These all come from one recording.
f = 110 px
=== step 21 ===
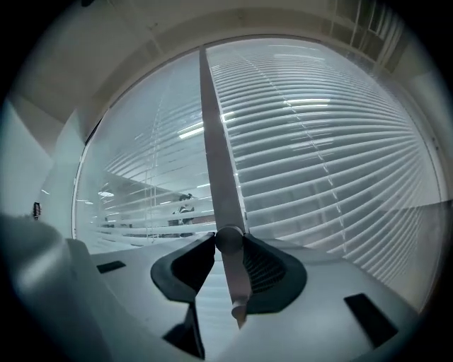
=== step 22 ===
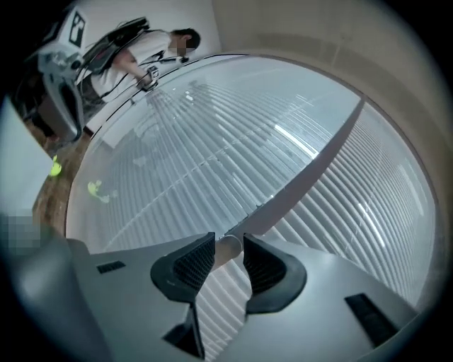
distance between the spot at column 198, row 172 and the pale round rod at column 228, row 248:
155 mm
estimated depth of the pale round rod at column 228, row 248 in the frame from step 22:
141 mm
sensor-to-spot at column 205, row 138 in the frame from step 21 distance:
159 mm
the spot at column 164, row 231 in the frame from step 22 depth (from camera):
178 mm
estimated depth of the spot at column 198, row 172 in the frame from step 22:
220 mm
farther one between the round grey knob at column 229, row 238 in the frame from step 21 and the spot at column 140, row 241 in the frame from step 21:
the spot at column 140, row 241 in the frame from step 21
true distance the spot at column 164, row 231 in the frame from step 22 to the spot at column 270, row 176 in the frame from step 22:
227 mm
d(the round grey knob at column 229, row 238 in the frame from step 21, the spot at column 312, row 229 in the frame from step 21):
104 mm
